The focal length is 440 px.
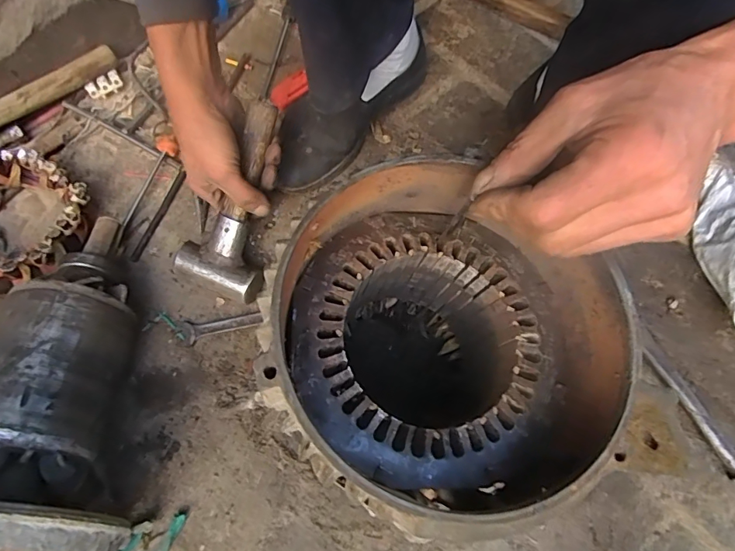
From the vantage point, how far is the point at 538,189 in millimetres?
215

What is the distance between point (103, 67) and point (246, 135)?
0.288 meters

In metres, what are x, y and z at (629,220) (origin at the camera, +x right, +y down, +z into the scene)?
(0.124, -0.026, 0.217)

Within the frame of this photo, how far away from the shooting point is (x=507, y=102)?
598 mm

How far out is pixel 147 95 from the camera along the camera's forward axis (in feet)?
1.820

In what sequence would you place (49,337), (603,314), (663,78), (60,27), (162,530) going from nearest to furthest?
(663,78)
(603,314)
(49,337)
(162,530)
(60,27)

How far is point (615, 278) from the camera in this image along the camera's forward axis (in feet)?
0.853

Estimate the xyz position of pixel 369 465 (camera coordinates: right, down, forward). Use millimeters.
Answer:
(1, 111, 258)

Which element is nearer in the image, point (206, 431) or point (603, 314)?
point (603, 314)

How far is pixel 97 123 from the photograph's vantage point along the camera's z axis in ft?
1.814

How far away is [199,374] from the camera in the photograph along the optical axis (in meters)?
0.452

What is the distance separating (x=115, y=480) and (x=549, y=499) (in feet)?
1.304

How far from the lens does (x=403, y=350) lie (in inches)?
18.33

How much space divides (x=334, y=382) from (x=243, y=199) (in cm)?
22.4

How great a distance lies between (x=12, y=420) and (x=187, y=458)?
15.8 centimetres

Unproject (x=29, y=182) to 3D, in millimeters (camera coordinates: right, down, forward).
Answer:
(-398, -109, 503)

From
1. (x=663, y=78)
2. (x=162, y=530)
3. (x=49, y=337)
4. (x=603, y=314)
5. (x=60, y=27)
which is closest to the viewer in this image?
(x=663, y=78)

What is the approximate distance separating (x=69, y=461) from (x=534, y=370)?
13.71 inches

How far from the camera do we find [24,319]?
34.7 cm

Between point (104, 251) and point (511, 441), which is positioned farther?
point (104, 251)

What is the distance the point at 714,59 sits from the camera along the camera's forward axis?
0.225m

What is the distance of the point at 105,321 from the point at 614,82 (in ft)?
1.347
